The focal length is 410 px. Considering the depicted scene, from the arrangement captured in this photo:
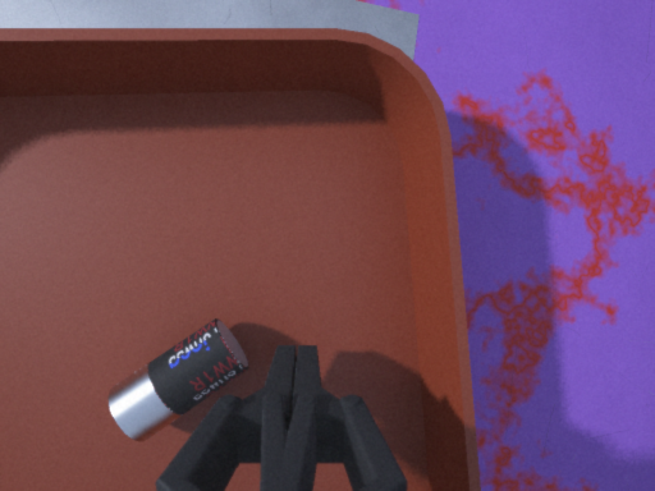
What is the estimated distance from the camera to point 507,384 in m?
0.21

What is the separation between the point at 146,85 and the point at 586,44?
0.23 meters

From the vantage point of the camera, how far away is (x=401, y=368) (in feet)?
0.65

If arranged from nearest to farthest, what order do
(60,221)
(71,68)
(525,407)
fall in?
(71,68) < (60,221) < (525,407)

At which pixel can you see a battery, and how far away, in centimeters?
(177, 381), 16.0 centimeters

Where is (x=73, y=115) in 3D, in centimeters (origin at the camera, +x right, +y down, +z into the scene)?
(-11.4, -5.8, 18.3)

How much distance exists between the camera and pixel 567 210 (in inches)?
8.50

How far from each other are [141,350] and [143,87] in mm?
117

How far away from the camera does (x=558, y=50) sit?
219 millimetres

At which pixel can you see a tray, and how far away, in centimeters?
(229,228), 19.0 centimeters

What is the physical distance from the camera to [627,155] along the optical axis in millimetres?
222

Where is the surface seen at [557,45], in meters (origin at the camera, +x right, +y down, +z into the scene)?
(0.123, -0.107, 0.219)

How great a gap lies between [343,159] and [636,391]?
198 millimetres

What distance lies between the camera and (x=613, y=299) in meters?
0.22

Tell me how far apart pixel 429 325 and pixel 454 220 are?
0.05m

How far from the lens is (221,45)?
0.15 meters

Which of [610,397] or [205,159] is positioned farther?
[610,397]

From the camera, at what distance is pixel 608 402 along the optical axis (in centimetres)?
21.5

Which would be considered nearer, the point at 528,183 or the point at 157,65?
the point at 157,65
